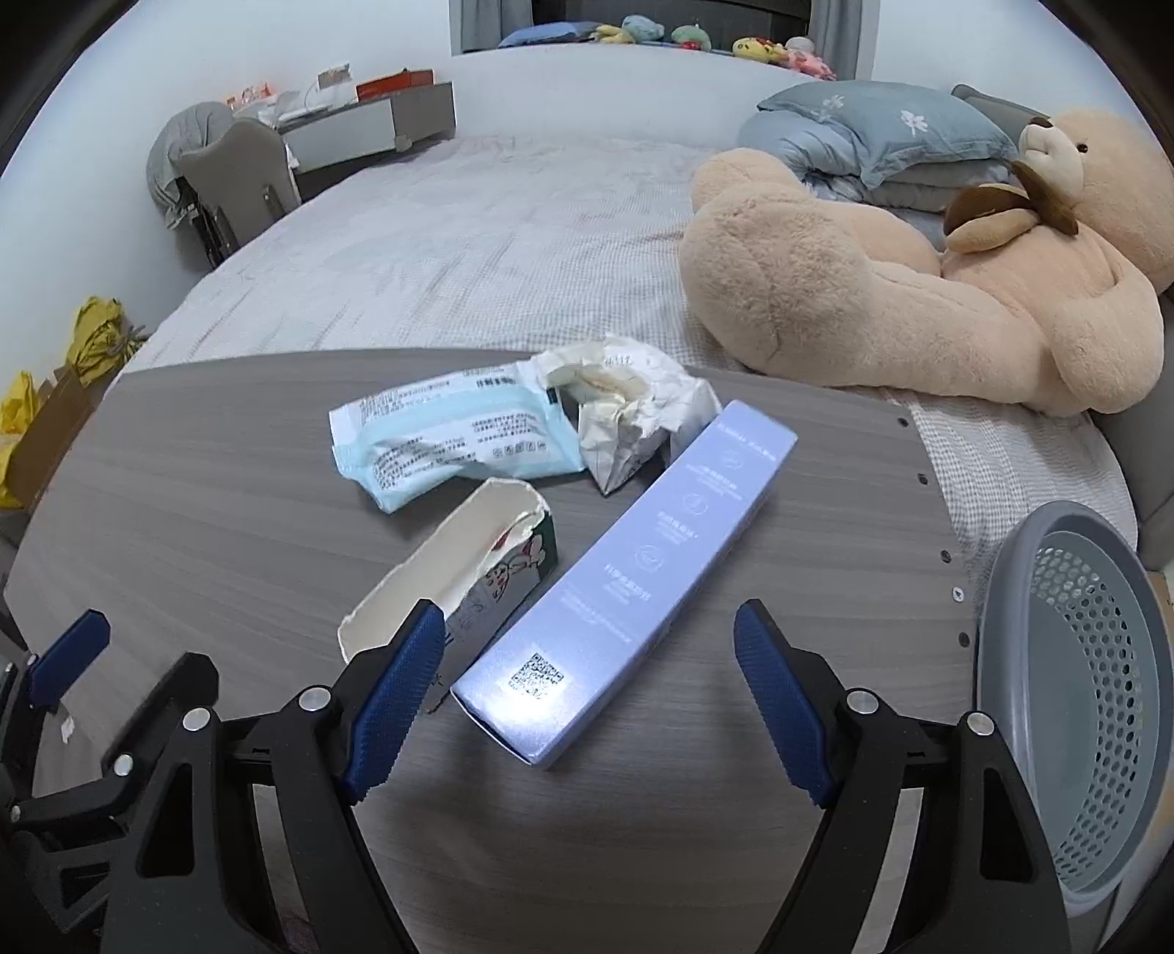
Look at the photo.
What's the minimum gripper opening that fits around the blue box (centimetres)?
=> About 3.1 cm.
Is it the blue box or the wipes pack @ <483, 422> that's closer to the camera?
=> The blue box.
